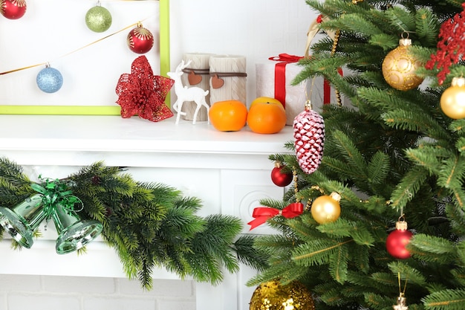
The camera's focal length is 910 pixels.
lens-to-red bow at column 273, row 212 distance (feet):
5.0
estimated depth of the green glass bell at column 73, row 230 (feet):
5.3
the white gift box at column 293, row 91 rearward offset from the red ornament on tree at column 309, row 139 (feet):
1.1
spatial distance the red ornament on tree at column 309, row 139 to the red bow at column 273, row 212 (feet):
0.5
